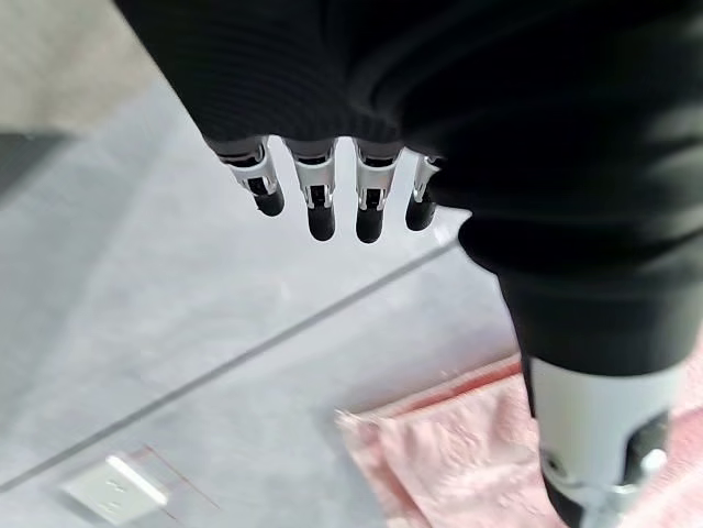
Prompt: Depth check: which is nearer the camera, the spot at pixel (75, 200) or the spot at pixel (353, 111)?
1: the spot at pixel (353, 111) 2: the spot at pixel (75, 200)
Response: 1

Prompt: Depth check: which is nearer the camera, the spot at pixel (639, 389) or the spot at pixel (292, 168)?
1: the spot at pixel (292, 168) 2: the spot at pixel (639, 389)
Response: 2

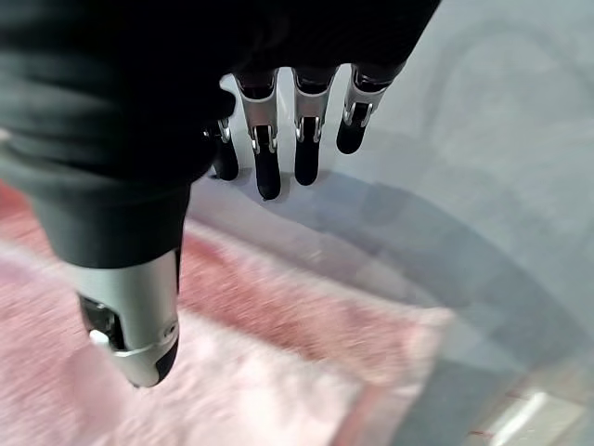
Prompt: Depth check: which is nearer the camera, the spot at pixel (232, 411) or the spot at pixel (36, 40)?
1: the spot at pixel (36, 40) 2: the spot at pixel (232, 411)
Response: 1

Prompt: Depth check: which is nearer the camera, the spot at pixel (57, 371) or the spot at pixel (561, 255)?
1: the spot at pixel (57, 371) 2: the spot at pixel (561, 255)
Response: 1

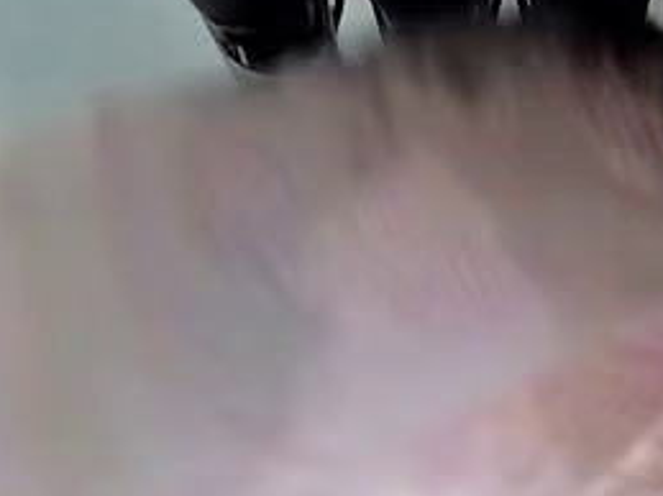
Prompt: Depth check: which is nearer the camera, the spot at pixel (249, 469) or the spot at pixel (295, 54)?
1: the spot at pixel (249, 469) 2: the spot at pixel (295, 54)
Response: 2

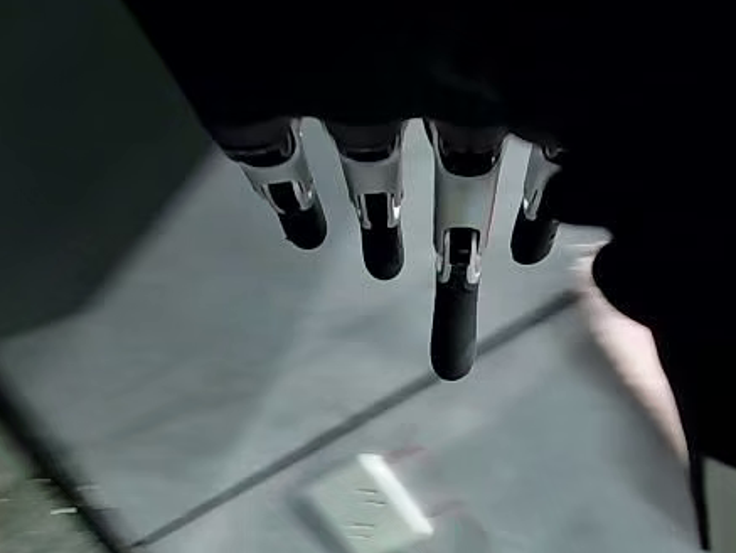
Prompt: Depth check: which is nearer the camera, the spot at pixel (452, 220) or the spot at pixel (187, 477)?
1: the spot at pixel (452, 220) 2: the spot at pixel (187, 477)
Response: 1

